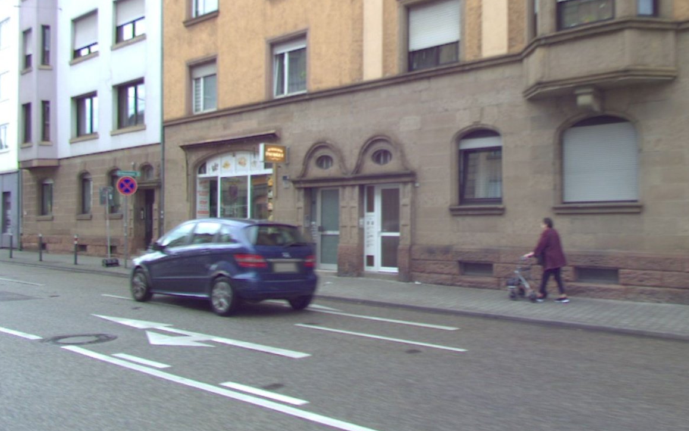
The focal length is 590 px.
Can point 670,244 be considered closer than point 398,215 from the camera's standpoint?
Yes

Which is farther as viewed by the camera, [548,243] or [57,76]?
[57,76]

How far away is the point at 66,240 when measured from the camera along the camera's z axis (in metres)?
26.7

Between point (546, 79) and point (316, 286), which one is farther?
point (546, 79)

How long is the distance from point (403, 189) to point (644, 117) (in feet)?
18.8

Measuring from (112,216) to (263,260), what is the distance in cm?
1676

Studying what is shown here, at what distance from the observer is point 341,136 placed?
15.9 metres

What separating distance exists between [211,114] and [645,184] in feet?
44.9

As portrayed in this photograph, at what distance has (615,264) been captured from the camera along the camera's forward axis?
10862 millimetres

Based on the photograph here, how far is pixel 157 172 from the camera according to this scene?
863 inches

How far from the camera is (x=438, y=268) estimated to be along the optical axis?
44.7 feet

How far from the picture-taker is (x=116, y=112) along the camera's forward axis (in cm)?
2431

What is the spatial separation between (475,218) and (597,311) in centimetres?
384

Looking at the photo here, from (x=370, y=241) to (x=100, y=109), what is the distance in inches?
586

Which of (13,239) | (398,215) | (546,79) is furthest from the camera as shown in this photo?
(13,239)

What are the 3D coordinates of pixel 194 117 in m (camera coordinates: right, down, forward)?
(-4.95, -3.18, 20.34)

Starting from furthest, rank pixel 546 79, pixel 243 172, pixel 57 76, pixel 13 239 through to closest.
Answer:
1. pixel 13 239
2. pixel 57 76
3. pixel 243 172
4. pixel 546 79

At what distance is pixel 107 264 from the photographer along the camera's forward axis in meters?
20.6

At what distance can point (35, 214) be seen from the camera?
95.5ft

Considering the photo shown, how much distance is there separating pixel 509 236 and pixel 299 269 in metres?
5.49

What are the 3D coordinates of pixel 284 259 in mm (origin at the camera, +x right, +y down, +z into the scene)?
(-863, 630, 8852)

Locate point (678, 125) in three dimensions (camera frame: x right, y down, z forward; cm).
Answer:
(604, -158, 1019)

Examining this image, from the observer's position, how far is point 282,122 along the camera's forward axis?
57.3ft
